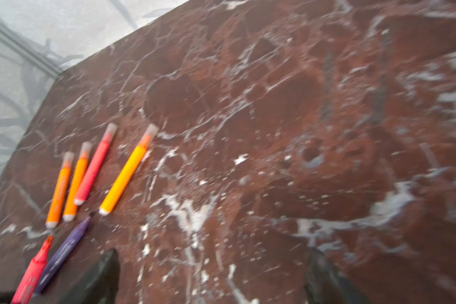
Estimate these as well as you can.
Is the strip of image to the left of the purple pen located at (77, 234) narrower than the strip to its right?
yes
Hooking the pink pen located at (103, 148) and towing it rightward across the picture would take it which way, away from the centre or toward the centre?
toward the centre
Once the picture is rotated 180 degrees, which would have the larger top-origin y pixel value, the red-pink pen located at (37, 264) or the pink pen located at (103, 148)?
the pink pen
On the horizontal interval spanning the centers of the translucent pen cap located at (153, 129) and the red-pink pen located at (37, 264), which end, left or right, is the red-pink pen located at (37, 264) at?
left
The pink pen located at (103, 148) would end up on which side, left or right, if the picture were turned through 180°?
right
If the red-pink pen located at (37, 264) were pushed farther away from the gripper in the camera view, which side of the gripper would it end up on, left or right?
left
